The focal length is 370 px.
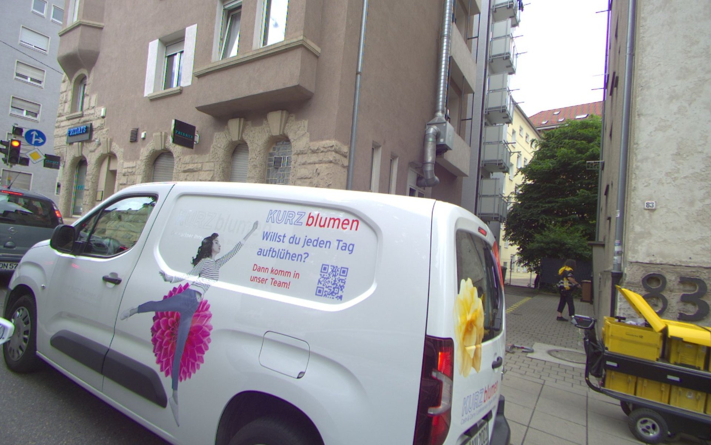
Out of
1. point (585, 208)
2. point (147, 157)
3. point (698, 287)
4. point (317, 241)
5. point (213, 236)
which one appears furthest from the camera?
point (585, 208)

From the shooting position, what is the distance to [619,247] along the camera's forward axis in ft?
21.1

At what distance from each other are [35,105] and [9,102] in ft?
5.12

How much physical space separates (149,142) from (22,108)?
26473 mm

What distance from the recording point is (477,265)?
6.31ft

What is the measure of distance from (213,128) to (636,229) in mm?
9541

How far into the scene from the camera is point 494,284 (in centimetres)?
213

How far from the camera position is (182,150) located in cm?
1063

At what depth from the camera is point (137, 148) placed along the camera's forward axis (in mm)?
11944

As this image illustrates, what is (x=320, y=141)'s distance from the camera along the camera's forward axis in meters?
7.84

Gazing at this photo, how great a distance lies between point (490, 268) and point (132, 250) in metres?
2.68

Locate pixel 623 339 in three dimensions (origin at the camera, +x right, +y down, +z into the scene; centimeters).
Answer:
(278, 107, 381)

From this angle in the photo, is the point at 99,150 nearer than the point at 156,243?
No

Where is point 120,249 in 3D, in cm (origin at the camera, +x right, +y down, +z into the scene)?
(-198, 14, 306)

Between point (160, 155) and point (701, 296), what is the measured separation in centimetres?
1308

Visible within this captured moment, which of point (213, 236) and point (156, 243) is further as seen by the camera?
point (156, 243)

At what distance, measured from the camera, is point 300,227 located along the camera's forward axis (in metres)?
1.97

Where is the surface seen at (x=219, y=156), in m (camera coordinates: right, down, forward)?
(-3.64, -1.94, 9.68)

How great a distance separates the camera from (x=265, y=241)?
2028 mm

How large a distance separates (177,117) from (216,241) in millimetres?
10314

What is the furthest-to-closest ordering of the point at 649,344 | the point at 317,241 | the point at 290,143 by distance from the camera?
1. the point at 290,143
2. the point at 649,344
3. the point at 317,241

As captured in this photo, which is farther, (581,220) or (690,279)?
(581,220)

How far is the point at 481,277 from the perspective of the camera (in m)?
1.83
